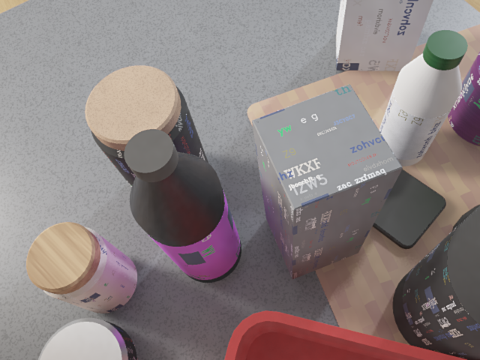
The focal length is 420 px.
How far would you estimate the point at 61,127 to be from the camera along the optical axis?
53.2cm

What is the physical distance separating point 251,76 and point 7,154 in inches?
12.53

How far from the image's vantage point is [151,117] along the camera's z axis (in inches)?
13.22

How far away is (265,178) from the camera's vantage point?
0.325 m

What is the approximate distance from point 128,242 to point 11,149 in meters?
0.206

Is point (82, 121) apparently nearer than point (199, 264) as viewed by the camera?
No

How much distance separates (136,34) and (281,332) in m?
0.434

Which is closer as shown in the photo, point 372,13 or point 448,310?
point 448,310

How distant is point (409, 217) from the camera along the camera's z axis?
426mm

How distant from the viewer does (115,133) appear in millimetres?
333

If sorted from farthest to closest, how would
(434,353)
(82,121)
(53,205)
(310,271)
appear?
(82,121), (53,205), (310,271), (434,353)

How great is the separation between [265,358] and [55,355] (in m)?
0.189

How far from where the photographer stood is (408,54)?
0.486 metres

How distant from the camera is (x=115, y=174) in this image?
1.623ft

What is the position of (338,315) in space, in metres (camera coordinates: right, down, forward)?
(0.093, 0.128, 0.401)

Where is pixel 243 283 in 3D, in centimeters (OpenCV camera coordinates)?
(0.3, 10.4, 42.4)

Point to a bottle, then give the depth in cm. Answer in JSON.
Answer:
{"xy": [424, 97], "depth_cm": 35.8}

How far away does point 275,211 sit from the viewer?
341mm
